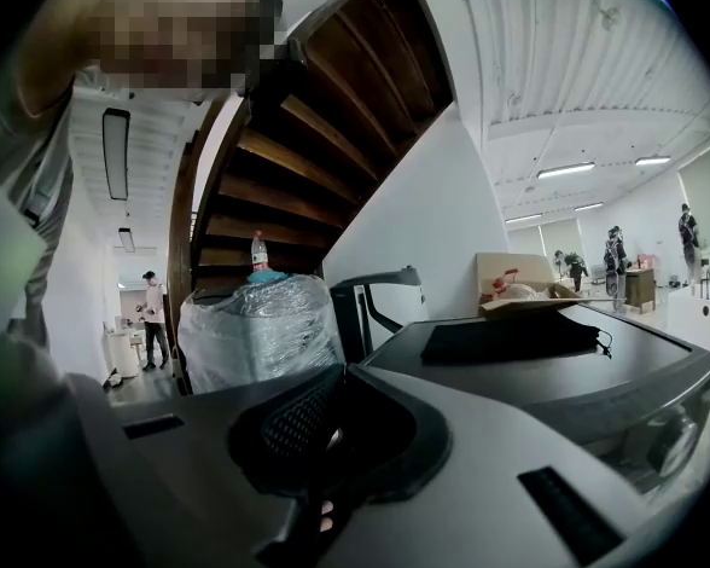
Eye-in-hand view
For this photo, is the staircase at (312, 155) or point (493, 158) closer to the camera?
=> The staircase at (312, 155)
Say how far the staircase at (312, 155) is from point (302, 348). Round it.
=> 120cm
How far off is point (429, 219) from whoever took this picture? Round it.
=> 144cm
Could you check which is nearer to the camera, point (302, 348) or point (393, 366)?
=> Point (393, 366)
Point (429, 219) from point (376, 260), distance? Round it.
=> 60cm
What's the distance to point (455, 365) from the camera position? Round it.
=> 29cm
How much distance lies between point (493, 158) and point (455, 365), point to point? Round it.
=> 315cm
